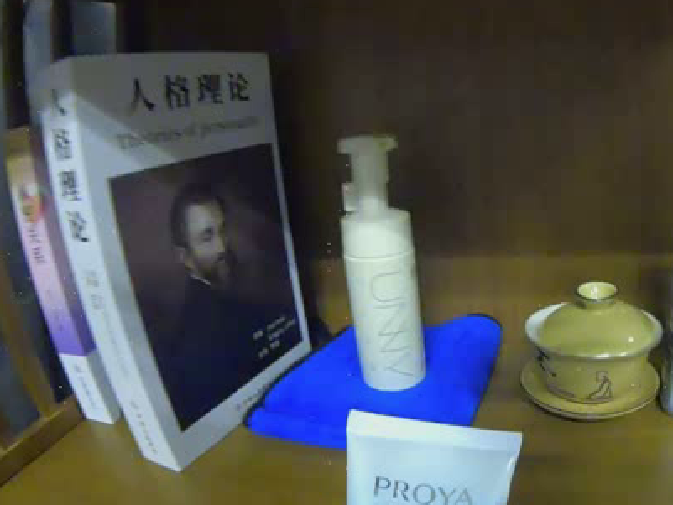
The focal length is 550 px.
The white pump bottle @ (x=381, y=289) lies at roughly 329 mm from the camera.
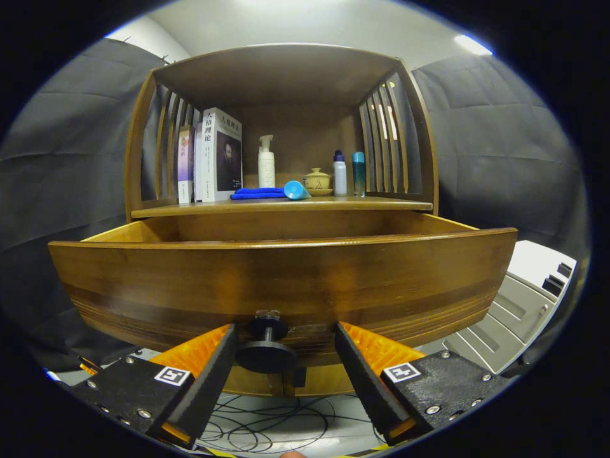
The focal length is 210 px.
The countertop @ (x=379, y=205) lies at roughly 302 mm from the camera.
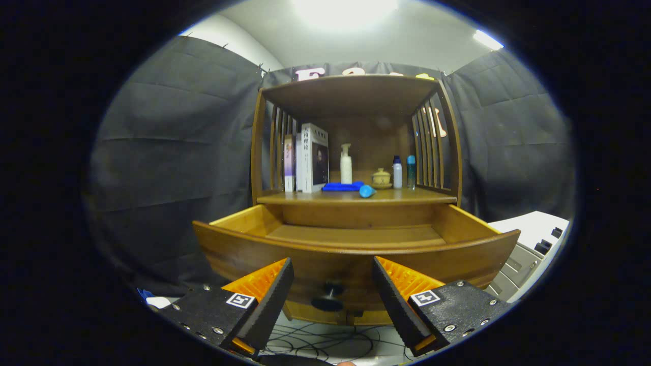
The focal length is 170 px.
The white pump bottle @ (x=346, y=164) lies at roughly 622 mm from the camera.
